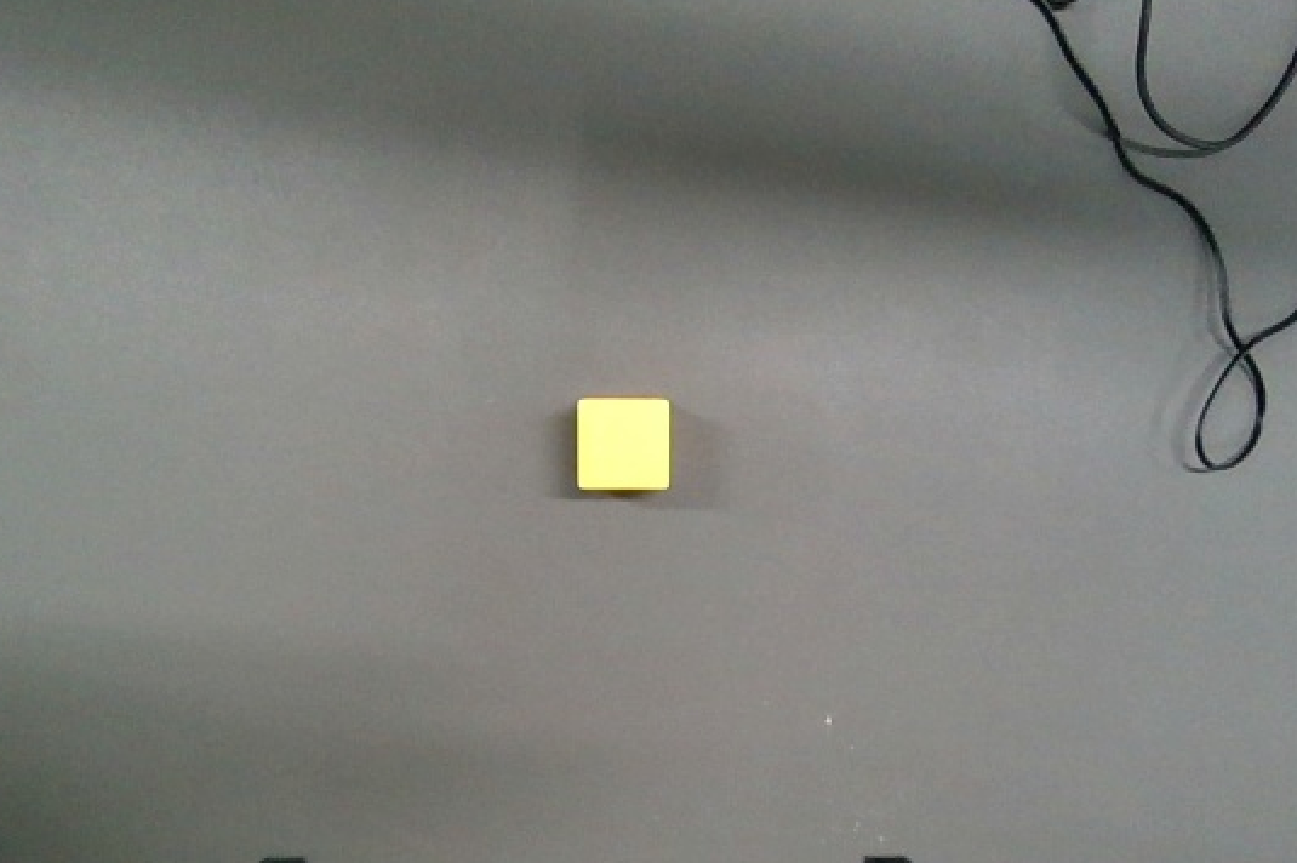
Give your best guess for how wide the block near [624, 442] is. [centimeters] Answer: It measures about 5.4 cm.
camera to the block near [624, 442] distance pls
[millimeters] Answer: Approximately 521 mm.
